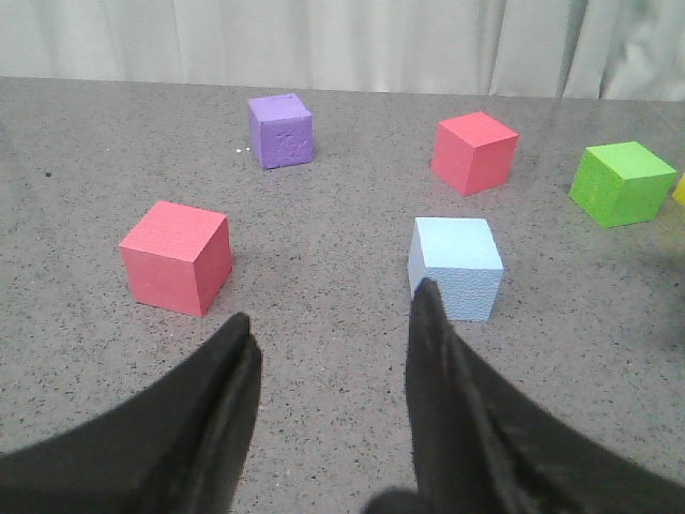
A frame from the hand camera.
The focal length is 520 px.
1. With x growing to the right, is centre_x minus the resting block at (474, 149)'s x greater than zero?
No.
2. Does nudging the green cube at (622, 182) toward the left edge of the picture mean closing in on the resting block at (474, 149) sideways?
Yes.
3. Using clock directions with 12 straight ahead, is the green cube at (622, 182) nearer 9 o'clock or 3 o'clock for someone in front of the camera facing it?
9 o'clock.
